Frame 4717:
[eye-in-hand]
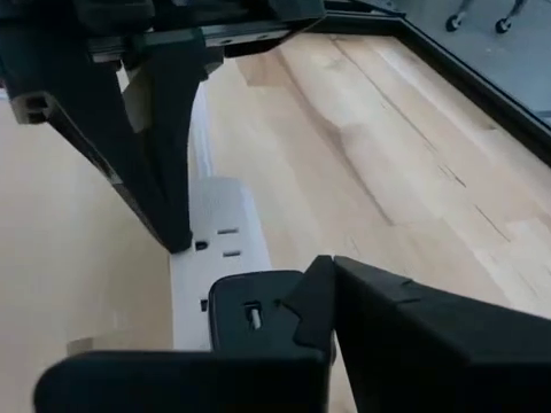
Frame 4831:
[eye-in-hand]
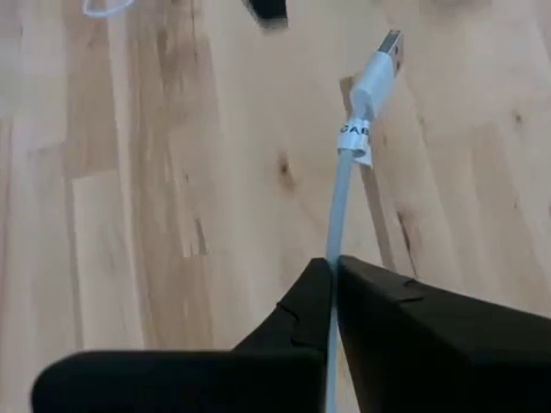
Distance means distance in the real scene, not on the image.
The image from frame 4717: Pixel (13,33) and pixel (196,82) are 0.056 m apart.
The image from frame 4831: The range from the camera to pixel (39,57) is 0.339 m.
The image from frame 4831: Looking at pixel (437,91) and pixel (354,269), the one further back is pixel (437,91).
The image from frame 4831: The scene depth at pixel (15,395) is 0.276 m.
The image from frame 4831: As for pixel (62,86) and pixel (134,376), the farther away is pixel (62,86).
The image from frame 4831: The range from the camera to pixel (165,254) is 0.269 m.
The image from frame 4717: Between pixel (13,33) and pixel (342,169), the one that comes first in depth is pixel (13,33).
